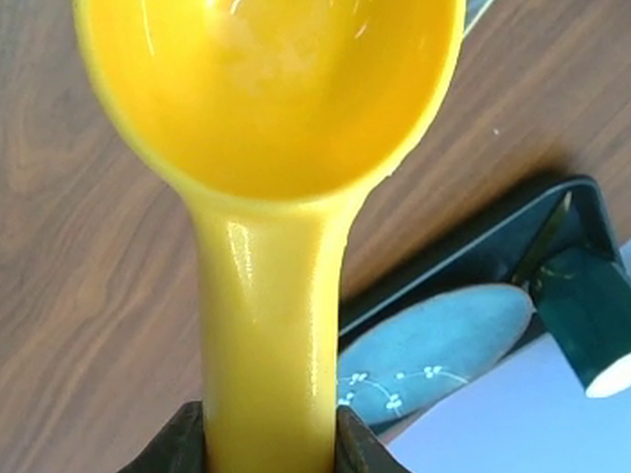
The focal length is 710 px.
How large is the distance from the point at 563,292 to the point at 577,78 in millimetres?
210

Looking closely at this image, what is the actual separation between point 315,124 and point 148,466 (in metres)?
0.062

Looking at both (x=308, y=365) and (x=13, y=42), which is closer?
(x=308, y=365)

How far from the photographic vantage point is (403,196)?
48.1 centimetres

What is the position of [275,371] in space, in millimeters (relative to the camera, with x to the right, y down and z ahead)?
(-6, 21, 110)

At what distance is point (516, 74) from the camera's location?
43.6 cm

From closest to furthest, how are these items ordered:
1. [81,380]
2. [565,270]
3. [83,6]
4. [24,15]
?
[83,6], [24,15], [81,380], [565,270]

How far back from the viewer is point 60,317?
1.416 feet

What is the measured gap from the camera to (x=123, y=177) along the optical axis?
37.1 centimetres

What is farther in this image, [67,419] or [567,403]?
[567,403]

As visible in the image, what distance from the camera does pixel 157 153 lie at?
0.107m

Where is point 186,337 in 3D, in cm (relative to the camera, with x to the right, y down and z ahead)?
(-9.3, 7.2, 50.1)

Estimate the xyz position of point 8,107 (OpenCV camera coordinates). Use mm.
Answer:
(-137, -57, 315)

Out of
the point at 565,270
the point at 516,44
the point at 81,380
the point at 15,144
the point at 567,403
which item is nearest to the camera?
the point at 15,144

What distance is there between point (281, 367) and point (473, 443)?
27.36 inches

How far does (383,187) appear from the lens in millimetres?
464

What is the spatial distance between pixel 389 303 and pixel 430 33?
0.415m

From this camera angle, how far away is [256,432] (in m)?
0.110

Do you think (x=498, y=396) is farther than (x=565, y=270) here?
Yes

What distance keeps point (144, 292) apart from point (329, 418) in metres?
0.350

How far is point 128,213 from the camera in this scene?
391mm

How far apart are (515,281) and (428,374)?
0.131m

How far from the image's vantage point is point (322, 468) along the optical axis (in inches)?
4.44
